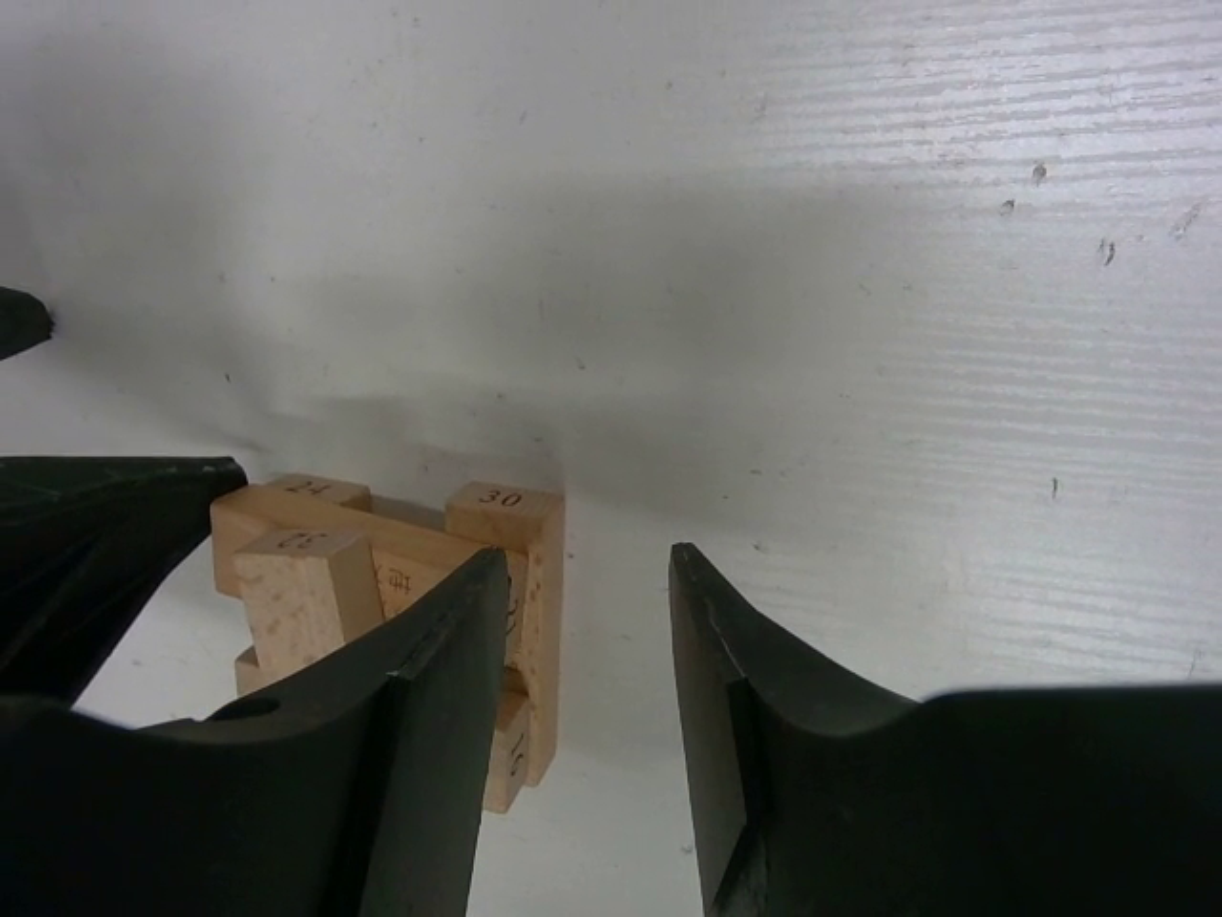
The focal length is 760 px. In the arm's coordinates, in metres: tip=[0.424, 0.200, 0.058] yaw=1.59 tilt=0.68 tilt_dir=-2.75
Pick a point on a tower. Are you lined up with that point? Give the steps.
Tower: at (545, 612)
Going straight down, the gripper lands at: (627, 518)
Gap right in the picture ≈ -0.018 m
Gap up in the picture ≈ -0.022 m
Picture right, in the arm's axes = (cos(yaw), sin(yaw)) = (cos(1.59), sin(1.59)) = (-0.019, 1.000)
Picture up, in the arm's axes = (-sin(yaw), cos(yaw)) = (-1.000, -0.019)
Move = gap right * picture right + gap up * picture up = -0.018 * (-0.019, 1.000) + (-0.022) * (-1.000, -0.019) = (0.022, -0.018) m
Goal = tip + move = (0.424, 0.200) + (0.022, -0.018) = (0.446, 0.182) m
Distance to move = sqrt(0.022^2 + (-0.018)^2) = 0.028 m
Lined up (within 0.02 m)? 0.028 >= 0.02, so no
